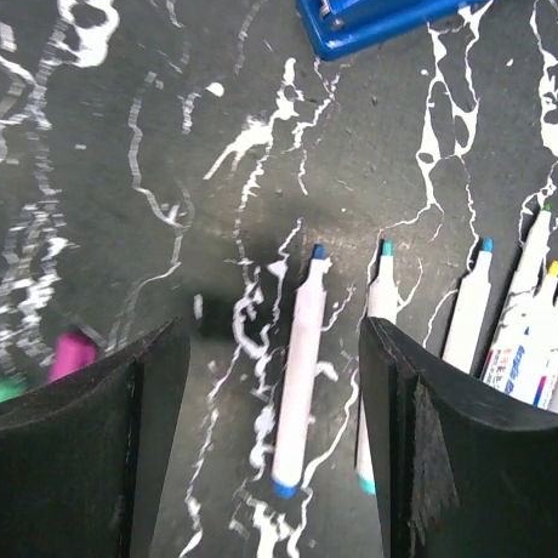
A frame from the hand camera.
<question>Under 7 cm from my fingertips to the blue cap at x=282, y=490? Return a boolean.</question>
<answer>false</answer>
